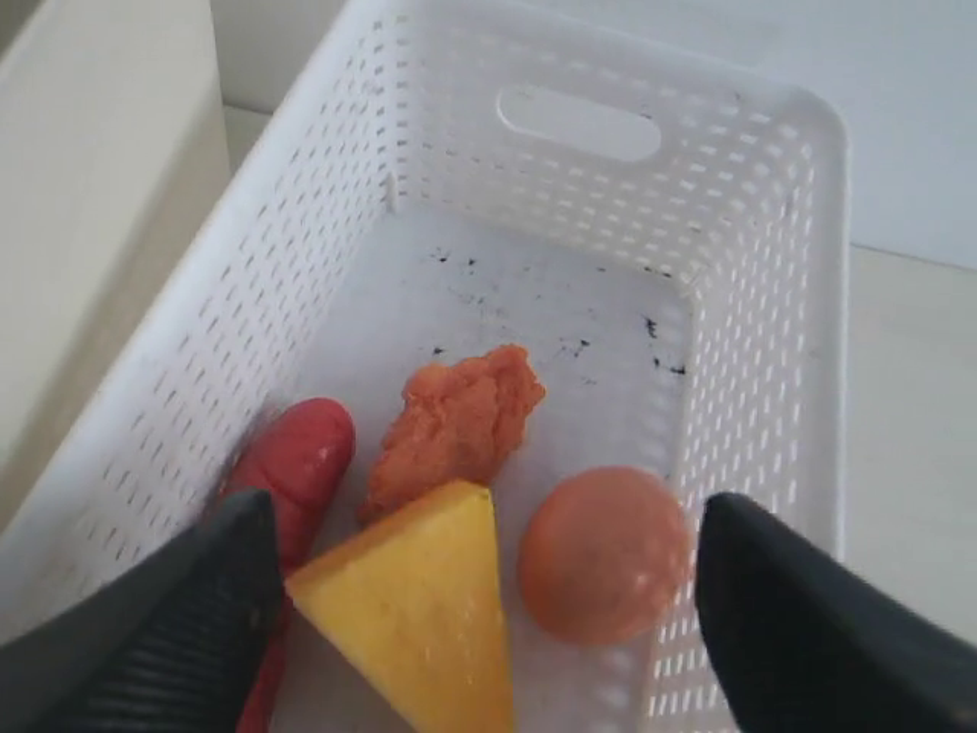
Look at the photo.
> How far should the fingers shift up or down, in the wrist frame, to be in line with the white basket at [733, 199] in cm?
up by 3.0 centimetres
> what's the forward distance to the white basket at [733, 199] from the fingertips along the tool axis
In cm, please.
14.1 centimetres
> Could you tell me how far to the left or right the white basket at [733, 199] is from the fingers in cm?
right by 8.0 centimetres
